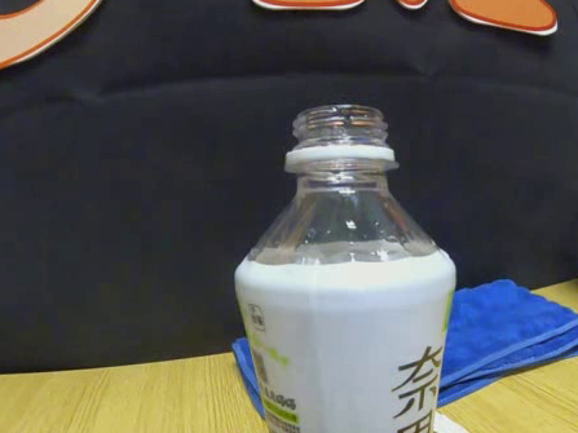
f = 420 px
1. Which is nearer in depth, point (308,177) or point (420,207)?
point (308,177)
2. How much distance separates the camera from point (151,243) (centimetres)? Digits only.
39.3
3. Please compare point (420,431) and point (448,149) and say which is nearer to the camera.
point (420,431)
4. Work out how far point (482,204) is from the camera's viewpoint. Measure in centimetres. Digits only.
45.4
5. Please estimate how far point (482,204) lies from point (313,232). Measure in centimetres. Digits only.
42.5
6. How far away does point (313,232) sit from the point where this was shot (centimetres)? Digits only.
9.4
